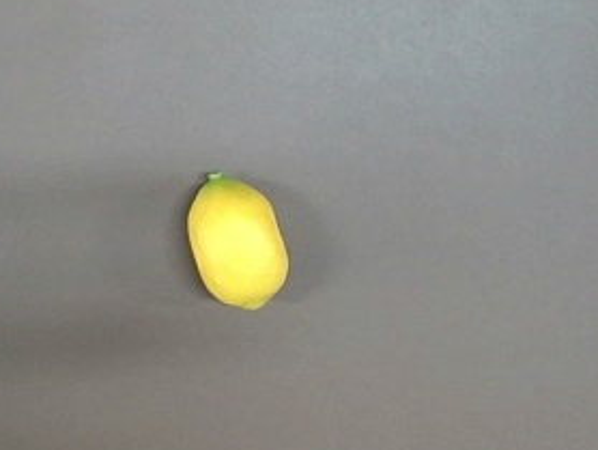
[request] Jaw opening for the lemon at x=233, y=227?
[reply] 5.7 centimeters
